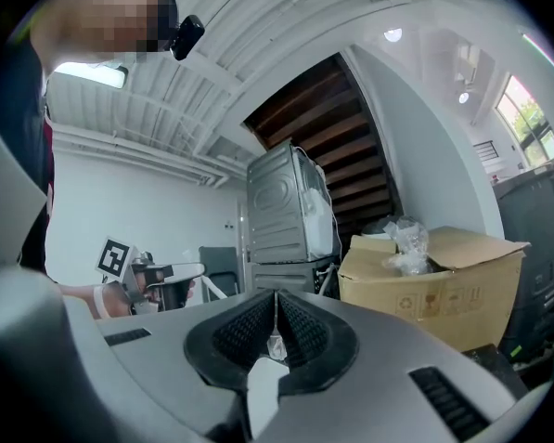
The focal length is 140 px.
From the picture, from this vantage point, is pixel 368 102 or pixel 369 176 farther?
pixel 369 176

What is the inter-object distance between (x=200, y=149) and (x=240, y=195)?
4.627ft

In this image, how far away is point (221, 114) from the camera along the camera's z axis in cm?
121.9

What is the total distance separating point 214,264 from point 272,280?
1489 mm

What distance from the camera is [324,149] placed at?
1562 millimetres

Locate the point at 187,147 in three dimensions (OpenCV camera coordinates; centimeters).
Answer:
(-140.2, -115.0, 183.8)

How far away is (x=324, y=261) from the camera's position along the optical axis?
79.7cm

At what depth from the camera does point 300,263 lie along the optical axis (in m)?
0.77

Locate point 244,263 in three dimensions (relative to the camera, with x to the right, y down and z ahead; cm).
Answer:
(-61.2, 78.6, 256.1)

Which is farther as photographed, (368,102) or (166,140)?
(166,140)

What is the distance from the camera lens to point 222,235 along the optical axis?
8.020 feet

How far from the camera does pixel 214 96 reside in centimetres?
118.3

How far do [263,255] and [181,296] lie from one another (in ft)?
2.41

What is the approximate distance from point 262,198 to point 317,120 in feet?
3.71

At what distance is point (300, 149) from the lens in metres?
0.96

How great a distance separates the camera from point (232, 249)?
2.32 m

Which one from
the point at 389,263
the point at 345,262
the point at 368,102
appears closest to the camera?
the point at 389,263

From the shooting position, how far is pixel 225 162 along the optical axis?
194.6 cm

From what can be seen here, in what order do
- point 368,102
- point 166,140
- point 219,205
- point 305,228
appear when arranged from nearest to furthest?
point 305,228, point 368,102, point 166,140, point 219,205

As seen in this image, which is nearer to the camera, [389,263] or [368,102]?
[389,263]

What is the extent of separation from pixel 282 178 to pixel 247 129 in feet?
3.52

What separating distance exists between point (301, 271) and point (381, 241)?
501 mm

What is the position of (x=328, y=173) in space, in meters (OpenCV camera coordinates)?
(0.711, -0.675, 1.827)
